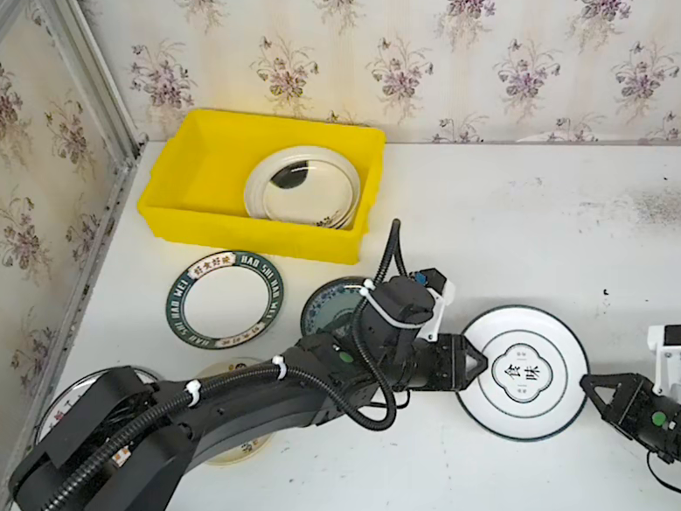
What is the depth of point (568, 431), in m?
0.782
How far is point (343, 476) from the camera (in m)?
0.839
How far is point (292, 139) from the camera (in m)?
1.213
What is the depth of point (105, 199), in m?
1.199
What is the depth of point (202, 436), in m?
0.466
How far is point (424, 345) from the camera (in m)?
0.751
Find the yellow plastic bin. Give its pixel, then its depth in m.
(282, 186), 1.114 m
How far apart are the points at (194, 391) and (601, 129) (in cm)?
100.7
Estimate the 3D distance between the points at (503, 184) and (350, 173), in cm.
28.8
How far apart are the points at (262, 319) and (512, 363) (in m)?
0.388
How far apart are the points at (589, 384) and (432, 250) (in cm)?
37.8
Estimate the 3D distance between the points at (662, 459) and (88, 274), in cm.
93.7
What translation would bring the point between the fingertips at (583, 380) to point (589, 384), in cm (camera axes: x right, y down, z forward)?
0.4, 0.2, -1.3
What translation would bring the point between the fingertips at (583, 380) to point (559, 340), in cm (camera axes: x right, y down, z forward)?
-2.4, -4.3, 3.5
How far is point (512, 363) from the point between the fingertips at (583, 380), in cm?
9.2
